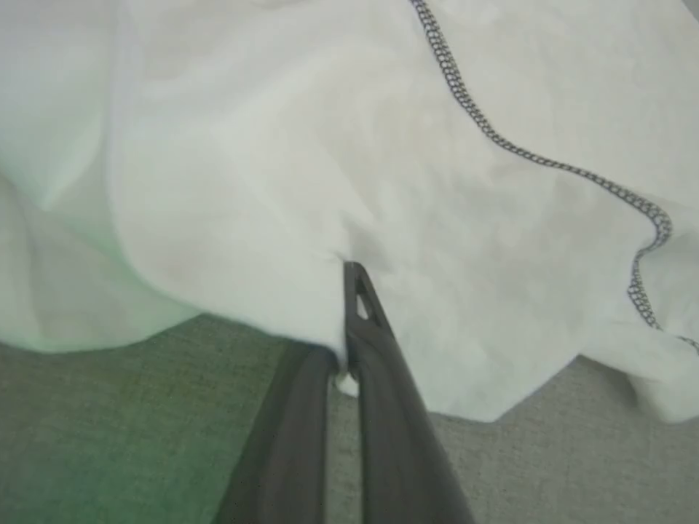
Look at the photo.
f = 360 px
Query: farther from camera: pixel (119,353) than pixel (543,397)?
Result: Nope.
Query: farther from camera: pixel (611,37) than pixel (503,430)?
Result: Yep.
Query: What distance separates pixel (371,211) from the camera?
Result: 124 mm.
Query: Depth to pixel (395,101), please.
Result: 139 mm.
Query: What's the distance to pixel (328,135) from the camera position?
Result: 127 mm.
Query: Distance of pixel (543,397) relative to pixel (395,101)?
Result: 121 mm.
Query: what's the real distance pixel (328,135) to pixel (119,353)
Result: 95 mm.
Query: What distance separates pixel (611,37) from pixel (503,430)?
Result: 211 mm.
